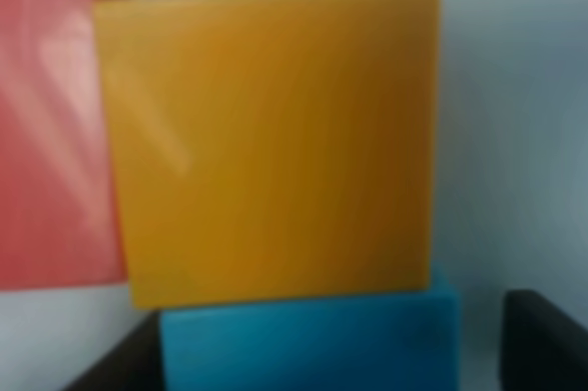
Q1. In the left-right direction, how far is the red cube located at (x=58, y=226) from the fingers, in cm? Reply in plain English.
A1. The off-center distance of the red cube located at (x=58, y=226) from the gripper centerline is 4.5 cm to the left.

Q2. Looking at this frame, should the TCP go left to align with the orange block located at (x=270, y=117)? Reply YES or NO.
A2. YES.

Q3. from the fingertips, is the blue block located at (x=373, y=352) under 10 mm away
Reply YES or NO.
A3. NO.

